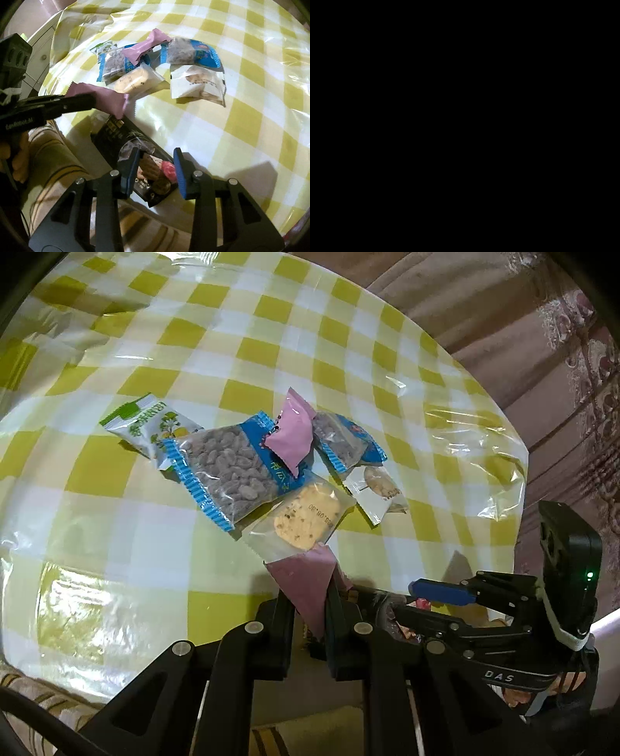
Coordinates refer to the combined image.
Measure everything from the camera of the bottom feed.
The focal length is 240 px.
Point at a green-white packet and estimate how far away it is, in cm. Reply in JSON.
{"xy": [152, 426], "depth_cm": 13.2}
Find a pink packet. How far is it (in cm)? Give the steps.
Location: (293, 434)
Edge pixels: (275, 423), (312, 441)
Apparent size = √((312 − 275)² + (441 − 423)²) = 41 px
Actual size ≈ 3.3 cm
Depth = focal length × actual size / apparent size = 240 × 3.3 / 41 = 19.3 cm
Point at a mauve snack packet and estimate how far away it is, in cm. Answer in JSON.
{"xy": [306, 581], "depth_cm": 10.2}
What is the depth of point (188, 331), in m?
0.21
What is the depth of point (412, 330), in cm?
34.5
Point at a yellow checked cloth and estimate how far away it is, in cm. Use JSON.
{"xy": [116, 523], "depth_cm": 11.8}
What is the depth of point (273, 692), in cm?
12.1
